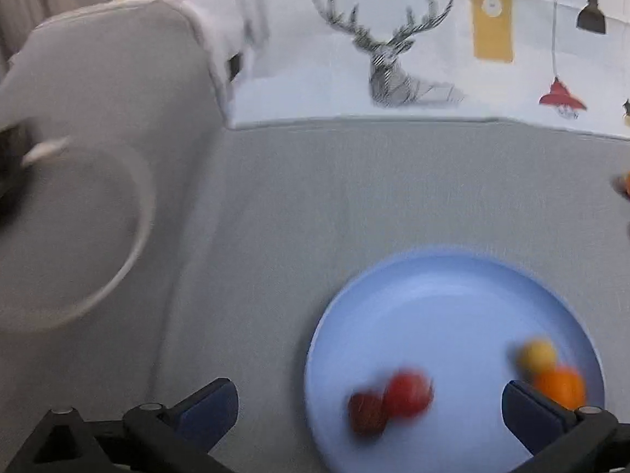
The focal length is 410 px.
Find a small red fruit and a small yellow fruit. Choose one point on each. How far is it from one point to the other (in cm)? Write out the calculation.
Small red fruit: at (407, 392), depth ≈ 23.0 cm
Small yellow fruit: at (538, 355), depth ≈ 25.3 cm
Difference across the image ≈ 9.1 cm
Depth difference = 25.3 - 23.0 = 2.3 cm
Total distance = √(difference across the image² + depth difference²) = √(9.1² + 2.3²) = 9.4 cm
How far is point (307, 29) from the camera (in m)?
0.449
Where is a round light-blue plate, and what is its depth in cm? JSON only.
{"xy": [453, 315], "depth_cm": 28.5}
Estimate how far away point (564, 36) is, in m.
0.476
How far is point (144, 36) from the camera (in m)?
0.252
